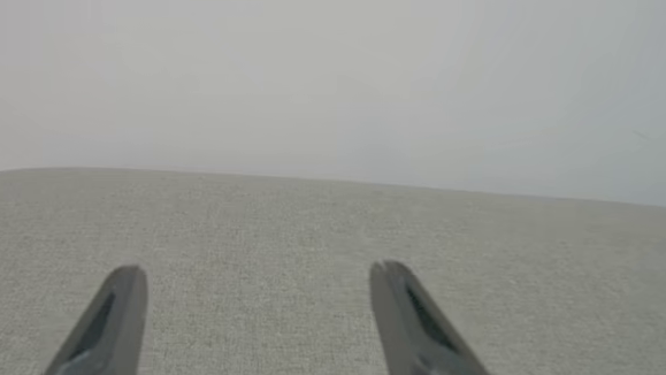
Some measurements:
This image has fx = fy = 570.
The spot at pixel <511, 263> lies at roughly 40 centimetres from the camera.
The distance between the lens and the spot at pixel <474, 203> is 49 centimetres.
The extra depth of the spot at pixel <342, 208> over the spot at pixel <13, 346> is 17 centimetres.
